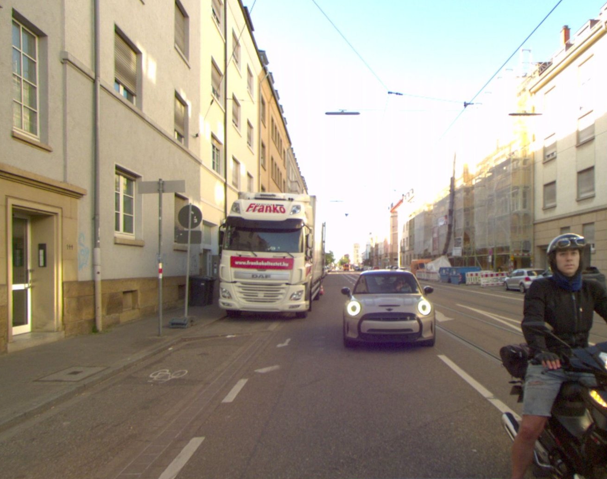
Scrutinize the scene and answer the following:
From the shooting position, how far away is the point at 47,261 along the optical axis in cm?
845

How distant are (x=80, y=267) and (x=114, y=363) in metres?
2.98

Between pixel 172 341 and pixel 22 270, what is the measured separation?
2928mm

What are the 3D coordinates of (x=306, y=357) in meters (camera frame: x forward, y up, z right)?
(7.71, -2.19, 0.11)

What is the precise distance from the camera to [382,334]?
22.8 ft

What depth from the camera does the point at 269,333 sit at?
1041cm

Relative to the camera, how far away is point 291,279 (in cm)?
1153

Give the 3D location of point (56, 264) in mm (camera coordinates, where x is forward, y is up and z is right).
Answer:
(8555, -518, -4535)

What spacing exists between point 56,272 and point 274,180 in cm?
2841

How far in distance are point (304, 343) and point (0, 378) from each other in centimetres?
509

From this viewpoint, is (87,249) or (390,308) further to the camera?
(87,249)

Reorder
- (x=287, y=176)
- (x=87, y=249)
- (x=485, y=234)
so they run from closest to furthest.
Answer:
(x=87, y=249), (x=485, y=234), (x=287, y=176)

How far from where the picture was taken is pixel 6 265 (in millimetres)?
7379

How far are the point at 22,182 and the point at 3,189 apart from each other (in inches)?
12.4

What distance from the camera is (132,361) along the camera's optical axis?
7.35m

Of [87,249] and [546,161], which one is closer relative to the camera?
[87,249]

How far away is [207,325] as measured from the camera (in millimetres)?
11573

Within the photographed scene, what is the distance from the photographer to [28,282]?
845 centimetres

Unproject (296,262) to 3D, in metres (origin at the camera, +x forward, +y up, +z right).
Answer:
(11.57, -0.65, -0.09)

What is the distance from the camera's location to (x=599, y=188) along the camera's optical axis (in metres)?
21.9

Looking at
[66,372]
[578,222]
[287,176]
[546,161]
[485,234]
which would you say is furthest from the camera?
[287,176]

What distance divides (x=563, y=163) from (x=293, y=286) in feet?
75.7

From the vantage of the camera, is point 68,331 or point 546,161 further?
point 546,161
